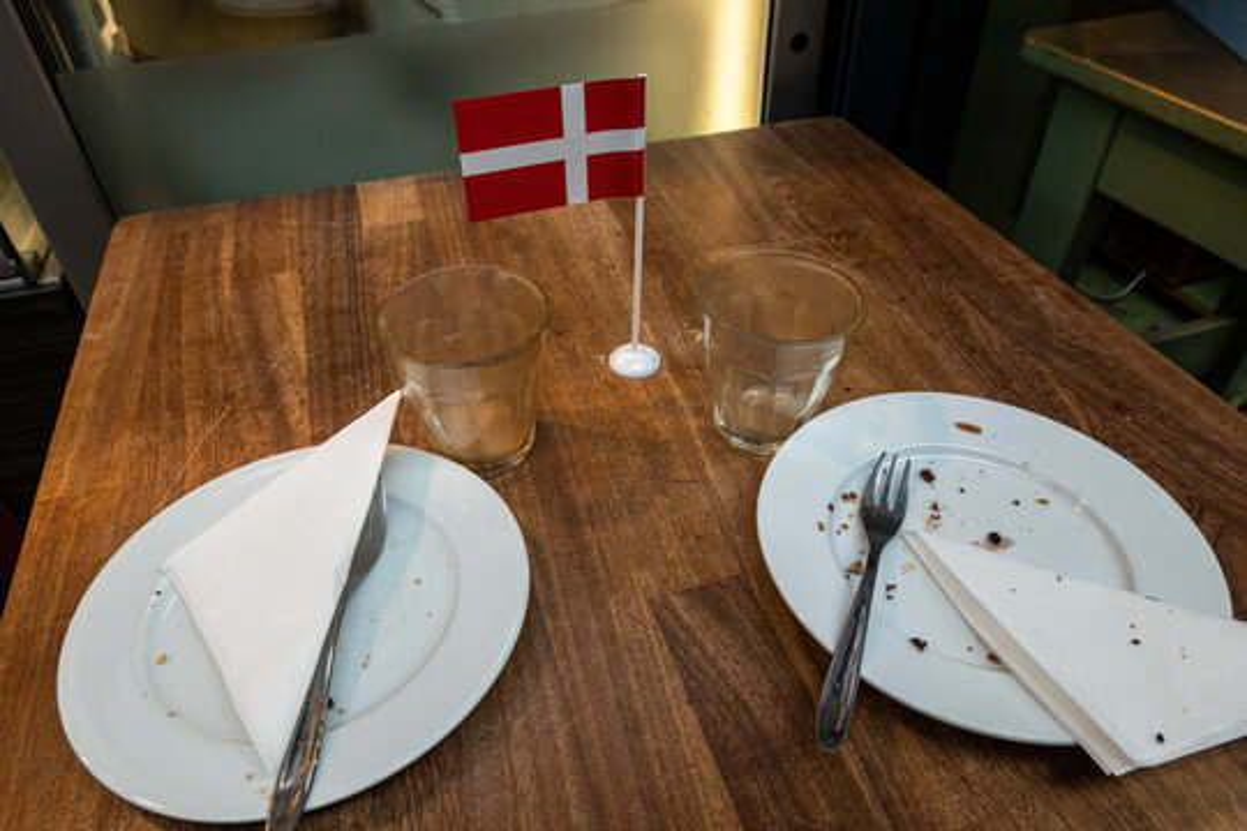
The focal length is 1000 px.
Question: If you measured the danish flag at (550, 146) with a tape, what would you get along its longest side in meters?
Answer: About 0.107 m.

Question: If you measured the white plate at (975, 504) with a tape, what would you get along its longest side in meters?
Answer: About 0.235 m.

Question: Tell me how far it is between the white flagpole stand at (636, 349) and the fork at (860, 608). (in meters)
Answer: About 0.248 m.

